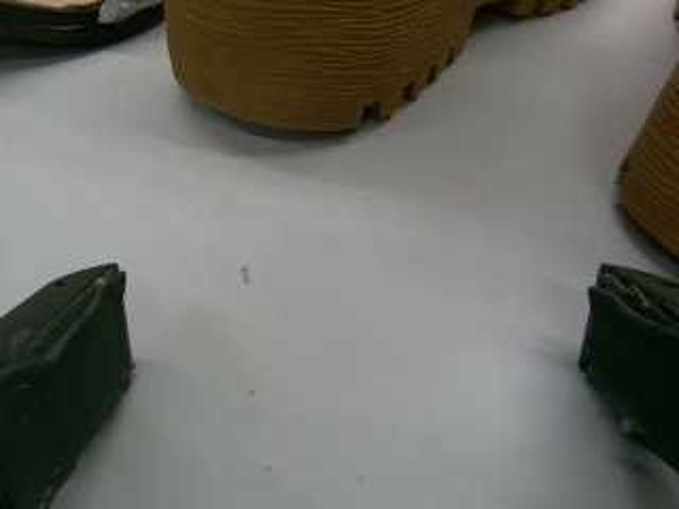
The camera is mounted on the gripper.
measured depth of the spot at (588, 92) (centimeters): 17.7
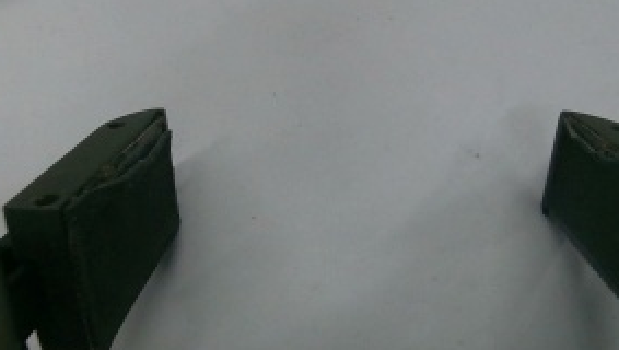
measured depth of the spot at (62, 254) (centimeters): 6.1
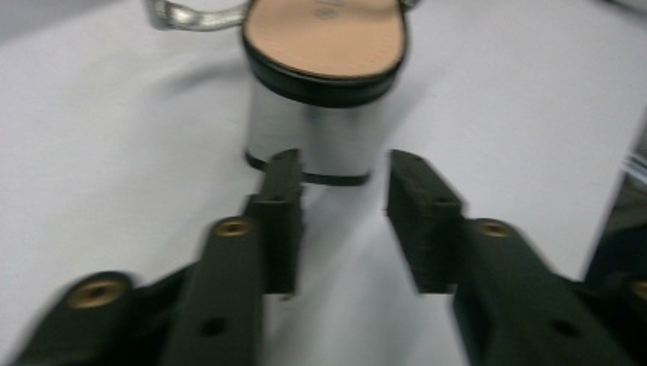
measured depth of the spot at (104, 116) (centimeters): 13.5
